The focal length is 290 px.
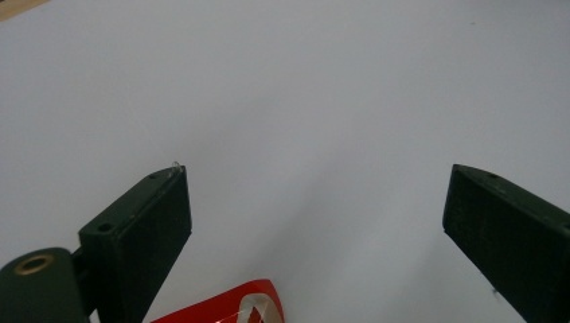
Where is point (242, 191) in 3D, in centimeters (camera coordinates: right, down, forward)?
(-2.6, 1.8, 17.7)

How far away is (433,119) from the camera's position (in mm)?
201

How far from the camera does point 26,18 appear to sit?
279 millimetres

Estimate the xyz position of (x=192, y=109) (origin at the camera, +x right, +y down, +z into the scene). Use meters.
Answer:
(-0.067, -0.038, 0.213)

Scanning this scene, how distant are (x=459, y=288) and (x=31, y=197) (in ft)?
0.820

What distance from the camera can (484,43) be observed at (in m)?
0.242

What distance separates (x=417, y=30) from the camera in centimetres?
25.4

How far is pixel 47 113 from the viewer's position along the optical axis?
0.706 ft

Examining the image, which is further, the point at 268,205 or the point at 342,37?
the point at 342,37

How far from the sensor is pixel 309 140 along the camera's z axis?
19.5 centimetres

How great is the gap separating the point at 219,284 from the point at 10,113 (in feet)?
0.685

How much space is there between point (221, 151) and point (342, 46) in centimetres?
13.7

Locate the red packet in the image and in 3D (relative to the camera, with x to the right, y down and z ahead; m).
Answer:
[231,308], at (-0.023, 0.064, 0.127)

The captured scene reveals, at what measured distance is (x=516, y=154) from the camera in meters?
0.184

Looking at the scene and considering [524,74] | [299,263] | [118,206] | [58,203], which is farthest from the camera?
[524,74]

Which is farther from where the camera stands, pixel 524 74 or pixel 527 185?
pixel 524 74

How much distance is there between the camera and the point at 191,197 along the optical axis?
0.579ft

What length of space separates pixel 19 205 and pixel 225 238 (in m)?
0.131
